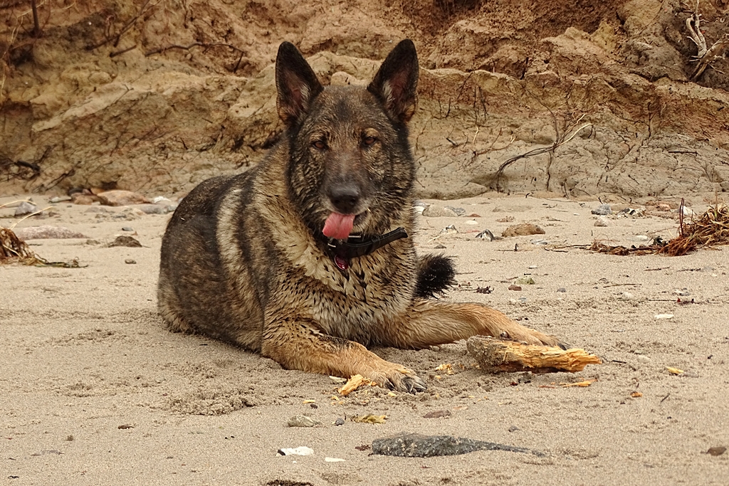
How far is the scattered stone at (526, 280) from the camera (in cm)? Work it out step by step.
Endpoints: (515, 280), (534, 280)
True size ≈ 14.5 cm
Size in the image = 534 − 515 = 19 px
Focal length ≈ 800 px
Distance = focal length × true size ÷ size in the image = 800 × 14.5 ÷ 19 = 610.5 cm
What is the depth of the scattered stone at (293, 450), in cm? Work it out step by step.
Endpoints: (277, 450), (313, 450)
True size ≈ 12.7 cm
Size in the image = 313 − 277 = 36 px
Distance = focal length × true size ÷ size in the image = 800 × 12.7 ÷ 36 = 282.2 cm
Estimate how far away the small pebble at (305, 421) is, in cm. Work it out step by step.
Endpoints: (287, 422), (320, 422)
True size ≈ 13.3 cm
Size in the image = 320 − 287 = 33 px
Distance = focal length × true size ÷ size in the image = 800 × 13.3 ÷ 33 = 322.4 cm
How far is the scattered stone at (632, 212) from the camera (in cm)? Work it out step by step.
Endpoints: (617, 213), (644, 214)
True size ≈ 31.0 cm
Size in the image = √((644 − 617)² + (214 − 213)²) = 27 px
Distance = focal length × true size ÷ size in the image = 800 × 31.0 ÷ 27 = 918.5 cm
